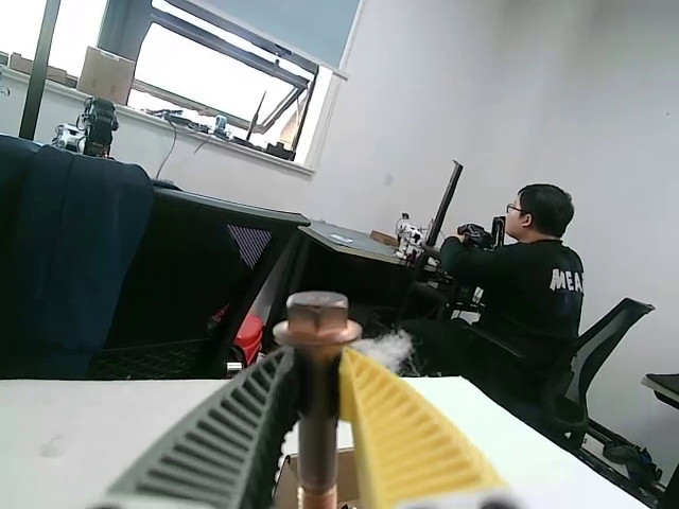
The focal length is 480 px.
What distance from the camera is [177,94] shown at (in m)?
1.747

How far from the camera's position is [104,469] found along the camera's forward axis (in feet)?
1.173

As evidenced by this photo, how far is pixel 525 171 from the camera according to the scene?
237.4cm

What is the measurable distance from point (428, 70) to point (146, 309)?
1923mm

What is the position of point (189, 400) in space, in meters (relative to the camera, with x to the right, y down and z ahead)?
(-0.151, 0.145, 0.477)

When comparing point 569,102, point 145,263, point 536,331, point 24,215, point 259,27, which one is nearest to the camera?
point 24,215

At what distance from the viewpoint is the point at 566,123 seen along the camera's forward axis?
227.1 centimetres

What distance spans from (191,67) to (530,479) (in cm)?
171.5

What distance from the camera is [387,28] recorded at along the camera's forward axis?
202.5cm

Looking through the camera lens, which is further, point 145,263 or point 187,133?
point 187,133

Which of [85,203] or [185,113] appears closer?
[85,203]

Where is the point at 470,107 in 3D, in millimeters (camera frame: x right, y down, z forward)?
(635, -724, 2357)

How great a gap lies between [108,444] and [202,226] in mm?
266

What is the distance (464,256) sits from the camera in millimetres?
1674

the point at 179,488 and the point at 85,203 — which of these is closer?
the point at 179,488

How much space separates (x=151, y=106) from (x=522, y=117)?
172.5 centimetres

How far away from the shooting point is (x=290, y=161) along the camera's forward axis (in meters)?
1.995

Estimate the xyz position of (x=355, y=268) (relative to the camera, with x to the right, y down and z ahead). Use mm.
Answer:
(62, 59, 2025)

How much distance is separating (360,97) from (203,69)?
0.655 metres

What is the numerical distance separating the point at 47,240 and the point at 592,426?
7.117 ft

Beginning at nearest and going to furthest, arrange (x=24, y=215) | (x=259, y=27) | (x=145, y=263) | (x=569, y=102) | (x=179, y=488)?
(x=179, y=488), (x=24, y=215), (x=145, y=263), (x=259, y=27), (x=569, y=102)

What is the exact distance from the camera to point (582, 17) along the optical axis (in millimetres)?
2245

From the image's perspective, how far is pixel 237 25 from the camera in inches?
68.81
